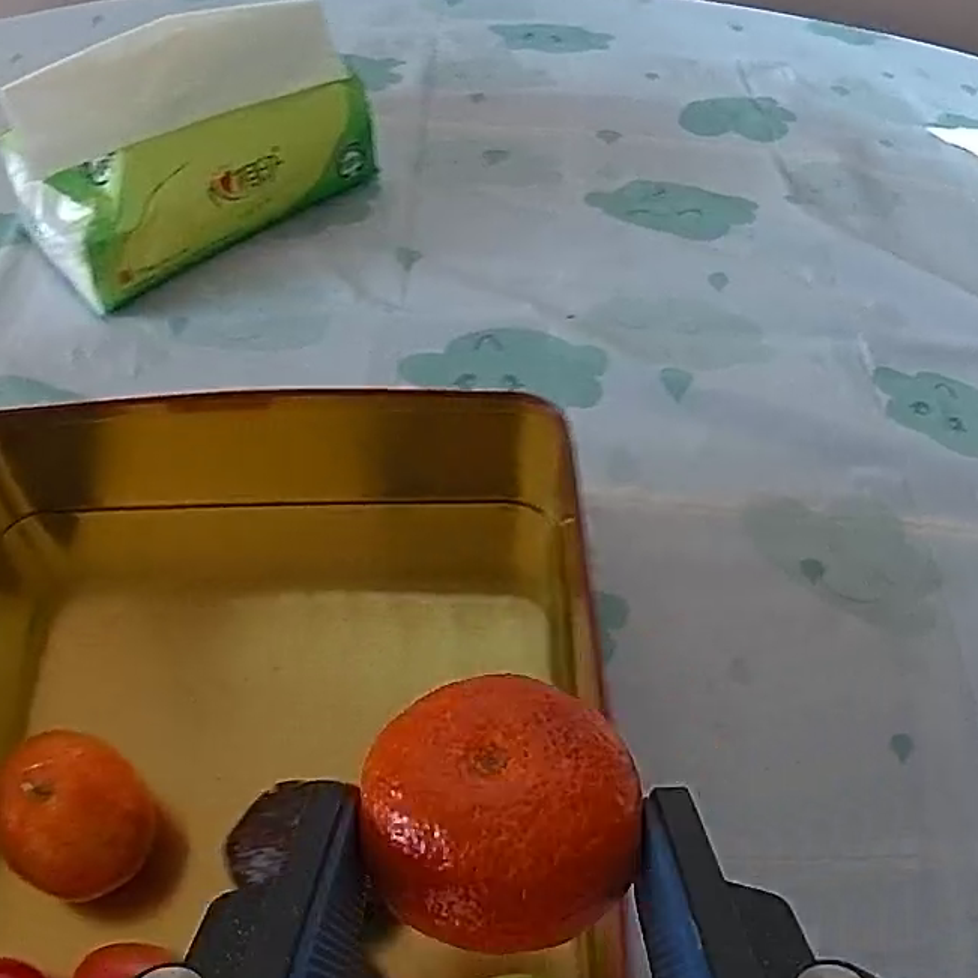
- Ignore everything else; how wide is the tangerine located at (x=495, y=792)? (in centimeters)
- ~3.4 centimeters
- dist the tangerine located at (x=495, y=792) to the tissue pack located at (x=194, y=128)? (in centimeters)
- ~28.9 centimeters
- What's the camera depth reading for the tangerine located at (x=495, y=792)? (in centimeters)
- ~10.9 centimeters
